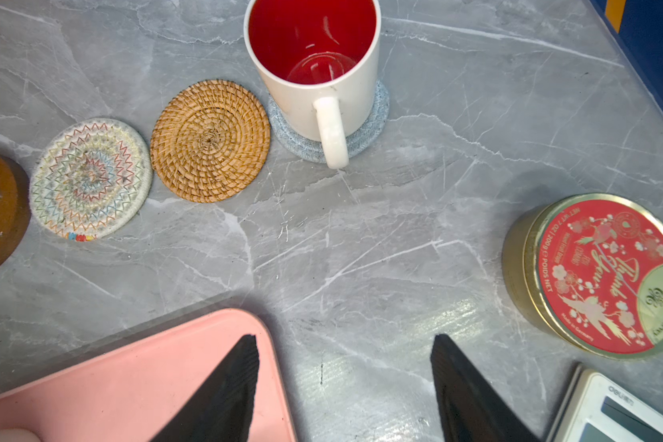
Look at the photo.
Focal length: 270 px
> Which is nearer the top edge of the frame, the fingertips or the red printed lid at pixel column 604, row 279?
the red printed lid at pixel column 604, row 279
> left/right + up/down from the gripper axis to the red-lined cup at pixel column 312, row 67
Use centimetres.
3 centimetres left, 7 centimetres up
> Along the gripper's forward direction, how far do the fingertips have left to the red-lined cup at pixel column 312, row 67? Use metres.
about 0.19 metres
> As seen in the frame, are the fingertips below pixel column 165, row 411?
no
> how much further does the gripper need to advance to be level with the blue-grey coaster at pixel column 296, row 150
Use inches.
about 6 inches
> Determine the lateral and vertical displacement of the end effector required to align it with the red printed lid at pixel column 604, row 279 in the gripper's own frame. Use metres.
0.17 metres right, 0.04 metres down
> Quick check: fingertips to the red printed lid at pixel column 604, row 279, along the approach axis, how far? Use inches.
about 3 inches
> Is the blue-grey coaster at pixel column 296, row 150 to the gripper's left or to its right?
left
